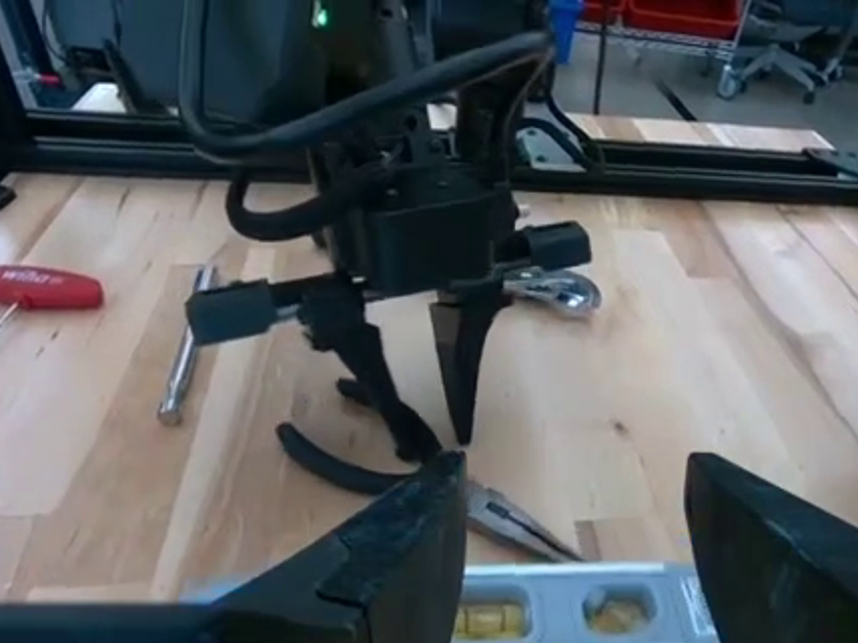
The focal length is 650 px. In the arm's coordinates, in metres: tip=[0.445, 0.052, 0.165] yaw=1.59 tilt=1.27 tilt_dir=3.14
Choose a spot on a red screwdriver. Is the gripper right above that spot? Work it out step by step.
Red screwdriver: pixel (19, 287)
Where the gripper would land: below the picture
Offset right in the picture ≈ -0.286 m
Offset up in the picture ≈ 0.237 m
Picture right, in the arm's axes = (cos(yaw), sin(yaw)) = (cos(1.59), sin(1.59)) = (-0.019, 1.000)
Picture up, in the arm's axes = (-sin(yaw), cos(yaw)) = (-1.000, -0.019)
Move = offset right × picture right + offset up × picture up = -0.286 × (-0.019, 1.000) + 0.237 × (-1.000, -0.019) = (-0.232, -0.291) m
New position = tip + move = (0.445, 0.052) + (-0.232, -0.291) = (0.213, -0.239) m
Length of the move = √((-0.232)² + (-0.291)²) = 0.372 m
Lined up (within 0.02 m)? 0.372 ≥ 0.02, so no
